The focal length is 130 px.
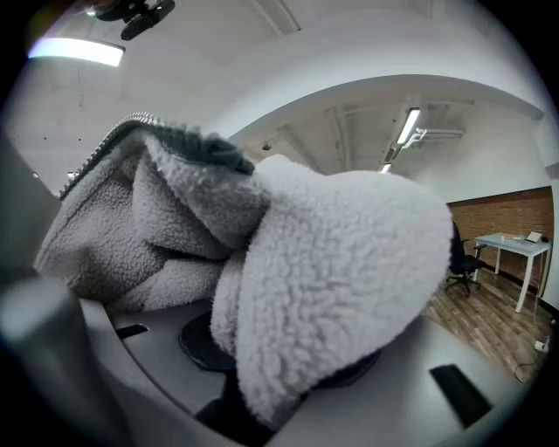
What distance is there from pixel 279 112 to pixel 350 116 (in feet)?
8.22

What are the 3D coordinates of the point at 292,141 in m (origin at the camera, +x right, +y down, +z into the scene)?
(0.315, -2.299, 3.286)

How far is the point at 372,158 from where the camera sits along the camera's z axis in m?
4.16

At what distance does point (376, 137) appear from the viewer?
9.198 ft

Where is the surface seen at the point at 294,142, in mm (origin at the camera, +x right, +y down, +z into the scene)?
(394, -2309, 3340)

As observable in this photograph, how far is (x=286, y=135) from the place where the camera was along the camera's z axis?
297.9 centimetres

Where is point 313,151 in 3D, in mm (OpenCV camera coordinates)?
(1042, -2364, 3857)

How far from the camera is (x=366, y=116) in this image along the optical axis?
6.835 feet

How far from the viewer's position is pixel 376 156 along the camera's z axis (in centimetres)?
395.8

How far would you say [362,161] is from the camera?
4.53 m

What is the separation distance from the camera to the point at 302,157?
4283mm

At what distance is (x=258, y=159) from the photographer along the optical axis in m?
4.15

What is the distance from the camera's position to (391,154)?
2582 mm
